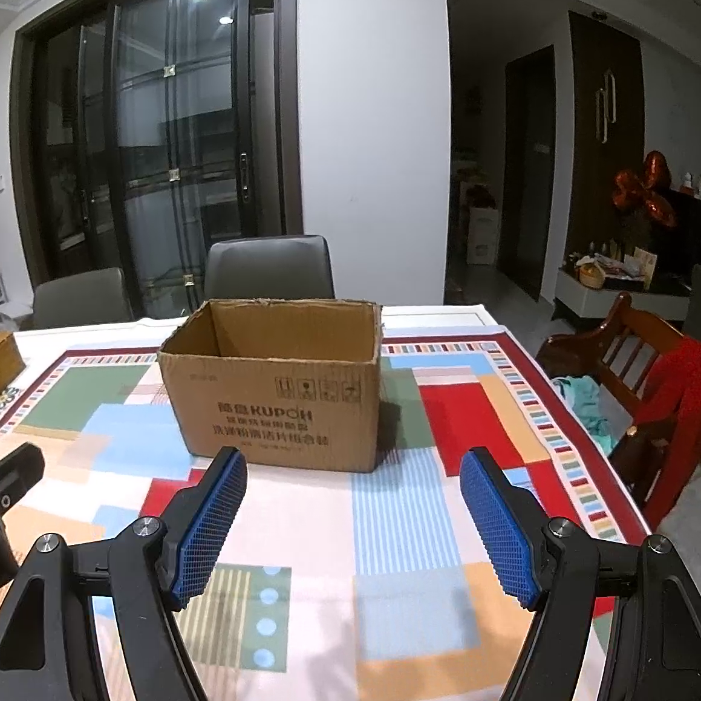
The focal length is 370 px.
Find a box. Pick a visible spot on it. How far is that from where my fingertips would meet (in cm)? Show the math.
Where the fingertips would meet: pixel (356, 452), depth: about 12.9 cm
Box: pixel (276, 399), depth: about 35.6 cm
Forward = object depth - fingertip depth = 35.6 - 12.9 = 22.7 cm
Right of the fingertips: about -7.6 cm
Down from the fingertips: about 1.2 cm
Straight-line distance = sqrt(forward^2 + right^2 + down^2) = sqrt(22.7^2 + (-7.6)^2 + 1.2^2) = 24.0 cm
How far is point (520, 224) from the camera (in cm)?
294.6
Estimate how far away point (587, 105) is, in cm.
167.7
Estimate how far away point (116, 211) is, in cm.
141.3
